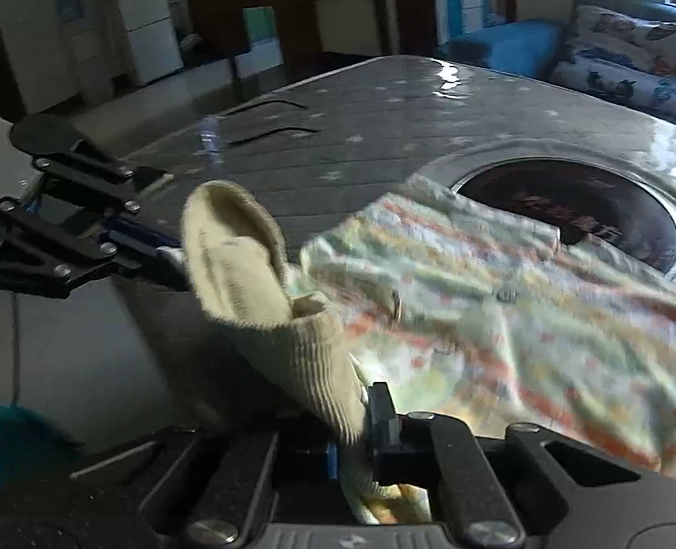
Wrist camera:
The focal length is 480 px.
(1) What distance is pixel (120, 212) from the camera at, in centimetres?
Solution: 24.8 cm
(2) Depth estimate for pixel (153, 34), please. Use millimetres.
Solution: 4031 mm
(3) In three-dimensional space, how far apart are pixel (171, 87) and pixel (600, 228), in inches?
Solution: 170.5 in
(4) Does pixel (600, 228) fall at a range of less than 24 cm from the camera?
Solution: nope
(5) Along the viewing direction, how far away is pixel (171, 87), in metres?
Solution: 3.960 m
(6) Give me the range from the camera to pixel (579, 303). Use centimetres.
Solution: 31.1 cm
